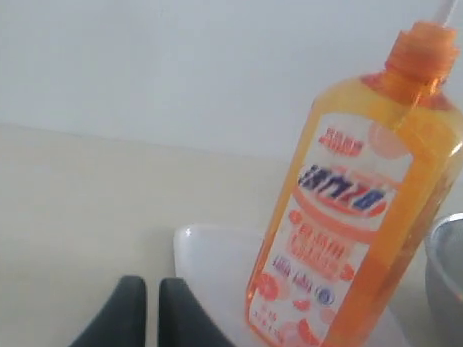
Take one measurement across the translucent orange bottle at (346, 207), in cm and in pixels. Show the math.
Physical span ≈ 25.1 cm
Opposite edges: (271, 346), (446, 27)
Span in the image = √((446 - 271)² + (346 - 27)²) = 364 px
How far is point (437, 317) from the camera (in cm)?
41.6
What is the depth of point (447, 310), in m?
0.39
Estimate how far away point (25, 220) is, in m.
0.50
